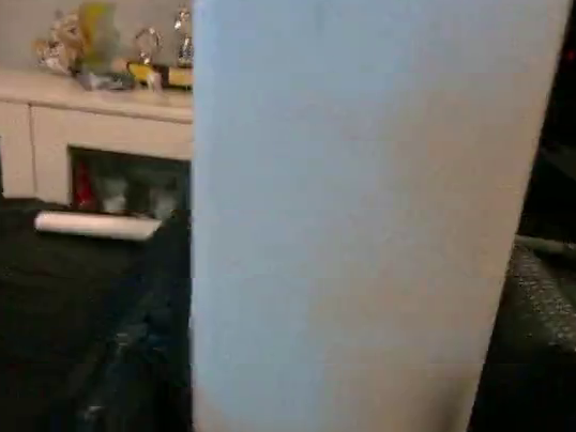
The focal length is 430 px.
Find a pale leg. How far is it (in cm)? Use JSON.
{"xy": [376, 176], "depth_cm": 5.6}
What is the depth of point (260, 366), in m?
0.064
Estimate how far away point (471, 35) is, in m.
0.051
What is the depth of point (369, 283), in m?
0.060
